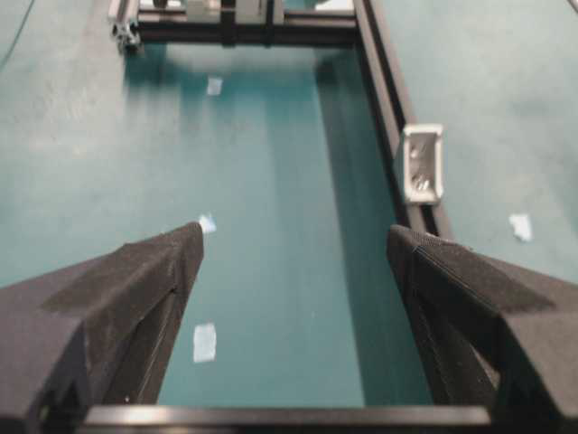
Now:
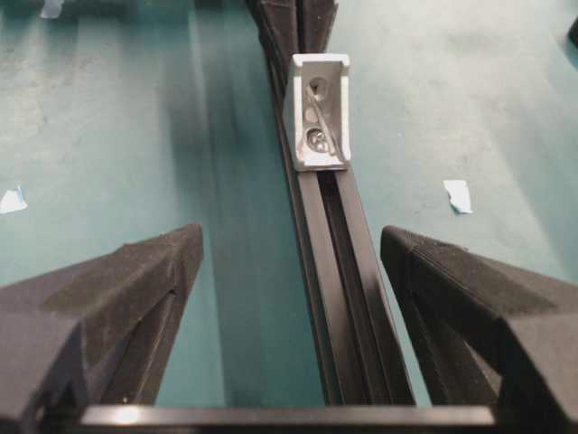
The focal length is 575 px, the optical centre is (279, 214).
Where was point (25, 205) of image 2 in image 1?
[215, 228]
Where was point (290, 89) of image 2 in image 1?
[400, 151]
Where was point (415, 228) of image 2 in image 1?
[488, 249]
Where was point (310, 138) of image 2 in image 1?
[413, 183]
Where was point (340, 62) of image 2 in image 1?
[435, 133]
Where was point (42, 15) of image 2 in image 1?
[209, 93]
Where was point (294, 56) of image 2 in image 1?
[404, 129]
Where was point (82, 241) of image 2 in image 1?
[254, 252]
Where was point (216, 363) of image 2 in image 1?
[349, 335]
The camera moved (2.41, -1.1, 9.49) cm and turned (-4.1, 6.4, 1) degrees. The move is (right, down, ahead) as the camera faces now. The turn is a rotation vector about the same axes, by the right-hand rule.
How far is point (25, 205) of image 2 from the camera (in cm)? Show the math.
Match in image 1: (215, 228)
Lens distortion: small
Corrected for the turn = (215, 228) rotated by (4.1, -6.4, -1) degrees = (149, 188)
Disparity in x = 149 - 25 = 124 px
Pixels from centre = 149 - 279 = -130 px
Depth = (focal length * move right - pixels from centre * move ahead) / disparity = (575 * 2.41 - (-130) * 9.49) / 124 = (1385.75 - (-1233.7)) / 124 = 2619.45 / 124 = 21.1 cm
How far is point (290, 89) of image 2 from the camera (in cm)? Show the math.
Match in image 1: (400, 151)
Lens distortion: small
Corrected for the turn = (400, 151) rotated by (4.1, -6.4, -1) degrees = (334, 109)
Disparity in x = 334 - 290 = 44 px
Pixels from centre = 334 - 279 = 55 px
Depth = (focal length * move right - pixels from centre * move ahead) / disparity = (575 * 2.41 - 55 * 9.49) / 44 = (1385.75 - 521.95) / 44 = 863.8 / 44 = 19.6 cm
